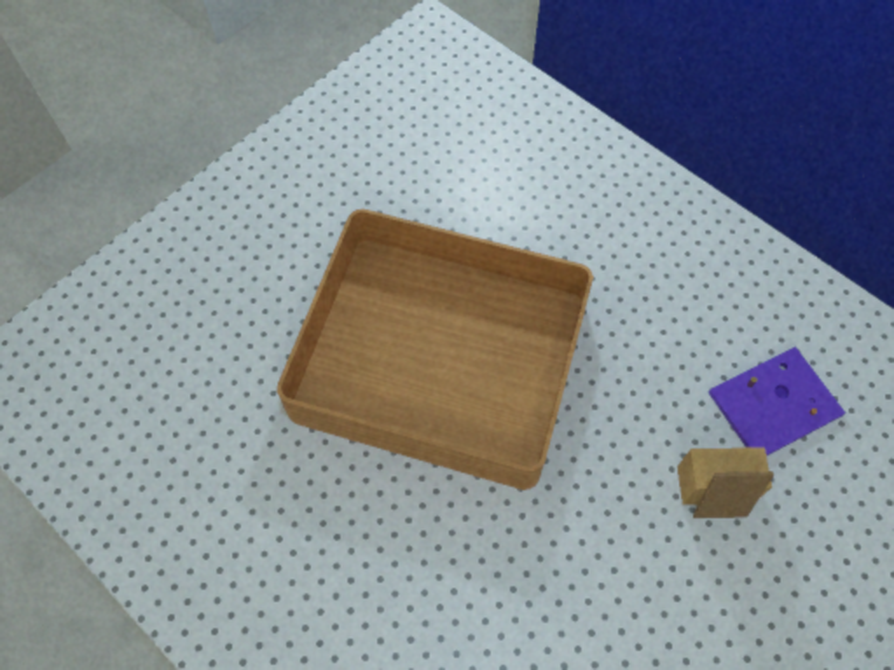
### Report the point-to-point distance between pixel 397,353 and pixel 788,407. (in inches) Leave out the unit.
18.2

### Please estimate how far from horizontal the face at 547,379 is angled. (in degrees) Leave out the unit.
0

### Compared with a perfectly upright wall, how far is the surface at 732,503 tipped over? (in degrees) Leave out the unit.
10

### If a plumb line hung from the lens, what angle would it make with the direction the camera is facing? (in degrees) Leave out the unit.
26

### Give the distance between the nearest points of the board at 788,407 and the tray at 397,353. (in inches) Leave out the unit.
6.5

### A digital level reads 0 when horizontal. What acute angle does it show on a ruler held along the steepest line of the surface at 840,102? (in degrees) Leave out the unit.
90

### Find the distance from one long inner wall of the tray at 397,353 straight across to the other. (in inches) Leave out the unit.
10.0

